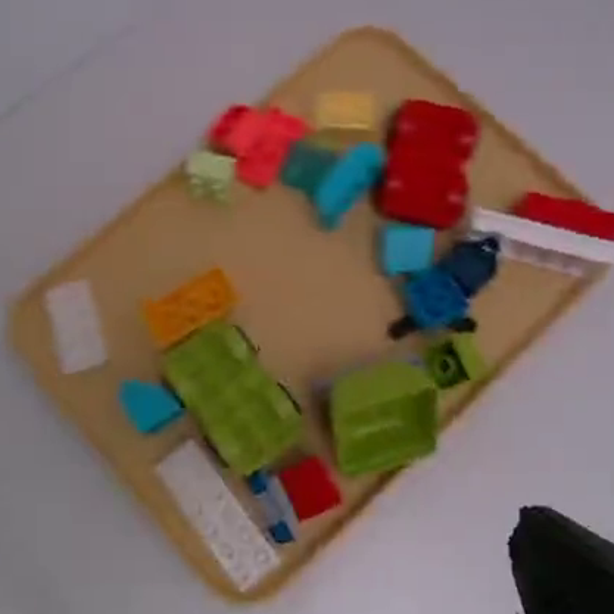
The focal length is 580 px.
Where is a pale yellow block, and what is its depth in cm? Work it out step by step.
Pixel: (345, 114)
Edge pixels: (314, 108), (379, 113)
Apparent size = √((379 - 314)² + (113 - 108)²) = 65 px
Real size ≈ 4.8 cm
Distance from the camera = focal length · real size / apparent size = 580 · 4.8 / 65 = 42.8 cm
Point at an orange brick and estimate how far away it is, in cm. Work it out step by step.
Pixel: (189, 305)
Edge pixels: (148, 328), (232, 287)
Apparent size = √((232 - 148)² + (328 - 287)²) = 93 px
Real size ≈ 6.4 cm
Distance from the camera = focal length · real size / apparent size = 580 · 6.4 / 93 = 39.9 cm
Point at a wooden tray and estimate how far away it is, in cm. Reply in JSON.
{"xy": [299, 305], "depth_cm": 41.1}
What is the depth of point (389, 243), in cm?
39.3
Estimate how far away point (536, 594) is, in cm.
8.8
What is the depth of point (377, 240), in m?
0.420
